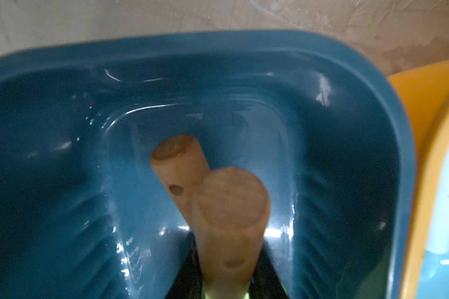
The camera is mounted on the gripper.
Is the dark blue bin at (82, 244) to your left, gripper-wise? Yep
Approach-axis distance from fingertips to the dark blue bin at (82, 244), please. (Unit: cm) 0.8 cm
